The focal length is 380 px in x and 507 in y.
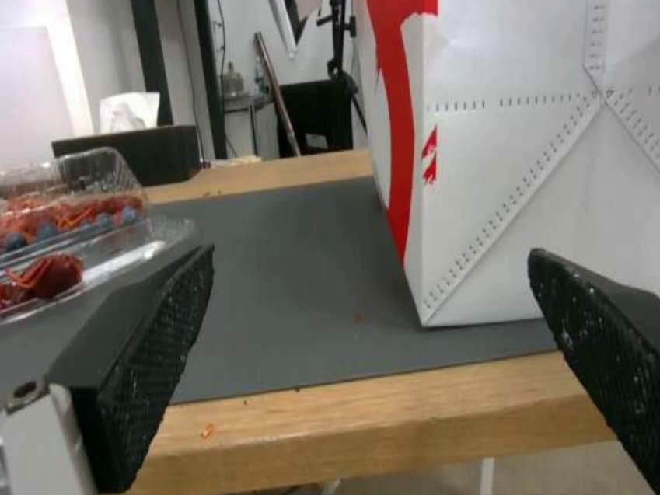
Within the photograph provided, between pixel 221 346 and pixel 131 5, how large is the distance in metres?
0.852

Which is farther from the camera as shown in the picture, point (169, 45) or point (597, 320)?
point (169, 45)

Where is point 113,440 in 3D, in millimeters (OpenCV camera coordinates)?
(-41, 27, 72)

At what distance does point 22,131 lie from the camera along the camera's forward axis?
0.752 m

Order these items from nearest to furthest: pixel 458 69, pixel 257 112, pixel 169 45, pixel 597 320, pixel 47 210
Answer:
pixel 597 320 < pixel 458 69 < pixel 47 210 < pixel 169 45 < pixel 257 112

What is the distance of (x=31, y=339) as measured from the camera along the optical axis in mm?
283

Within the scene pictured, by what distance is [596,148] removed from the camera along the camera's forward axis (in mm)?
189

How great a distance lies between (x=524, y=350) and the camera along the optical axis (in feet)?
0.662

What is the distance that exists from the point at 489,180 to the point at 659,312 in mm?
123

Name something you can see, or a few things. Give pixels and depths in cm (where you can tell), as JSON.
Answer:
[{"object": "takeout bag", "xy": [554, 130], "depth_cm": 18.9}, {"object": "clear clamshell", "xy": [55, 207]}]

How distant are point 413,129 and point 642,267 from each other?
136mm

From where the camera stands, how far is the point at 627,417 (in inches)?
3.14

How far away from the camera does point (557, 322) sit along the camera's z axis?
0.105 metres

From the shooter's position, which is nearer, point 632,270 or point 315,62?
point 632,270

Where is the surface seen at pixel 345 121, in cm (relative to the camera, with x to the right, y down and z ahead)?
(9.8, -59.9, 236.7)

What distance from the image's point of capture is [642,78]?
0.178 m

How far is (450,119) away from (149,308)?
160 millimetres

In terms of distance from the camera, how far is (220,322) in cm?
26.8
